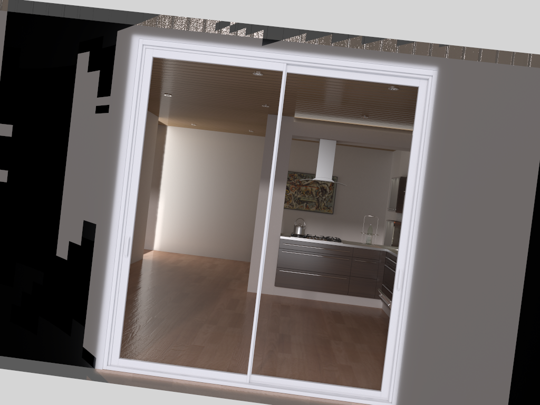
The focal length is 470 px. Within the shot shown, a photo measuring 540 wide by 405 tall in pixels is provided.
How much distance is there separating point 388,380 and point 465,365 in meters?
0.60

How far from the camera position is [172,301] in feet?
19.6

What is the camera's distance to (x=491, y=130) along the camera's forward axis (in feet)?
11.6

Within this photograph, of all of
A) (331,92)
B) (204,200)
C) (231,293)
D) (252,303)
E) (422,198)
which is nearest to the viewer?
(422,198)

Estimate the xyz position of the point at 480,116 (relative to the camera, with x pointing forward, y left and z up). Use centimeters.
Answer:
(353, -159, 65)

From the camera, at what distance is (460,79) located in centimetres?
353

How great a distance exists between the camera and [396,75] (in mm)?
3596

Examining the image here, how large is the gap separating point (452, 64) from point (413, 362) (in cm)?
228

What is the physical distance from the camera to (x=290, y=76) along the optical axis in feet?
15.2

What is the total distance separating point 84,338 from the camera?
367 cm

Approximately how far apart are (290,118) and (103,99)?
12.4 feet

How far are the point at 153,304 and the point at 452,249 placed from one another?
3.68 meters

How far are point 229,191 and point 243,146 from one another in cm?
100

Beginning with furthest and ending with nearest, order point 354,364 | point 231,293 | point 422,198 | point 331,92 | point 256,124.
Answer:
point 256,124 → point 231,293 → point 331,92 → point 354,364 → point 422,198

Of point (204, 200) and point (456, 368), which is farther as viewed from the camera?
point (204, 200)

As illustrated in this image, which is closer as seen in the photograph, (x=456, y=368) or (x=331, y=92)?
(x=456, y=368)

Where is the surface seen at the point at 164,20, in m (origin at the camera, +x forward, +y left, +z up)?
(3.61, 0.81, 1.40)

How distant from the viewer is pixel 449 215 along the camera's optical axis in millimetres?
3554

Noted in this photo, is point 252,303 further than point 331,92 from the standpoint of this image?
Yes

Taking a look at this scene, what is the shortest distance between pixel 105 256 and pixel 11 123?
1.28 metres

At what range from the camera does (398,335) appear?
360cm

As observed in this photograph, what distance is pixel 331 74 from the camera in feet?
11.9

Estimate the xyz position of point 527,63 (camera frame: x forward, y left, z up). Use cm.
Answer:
(352, -193, 104)
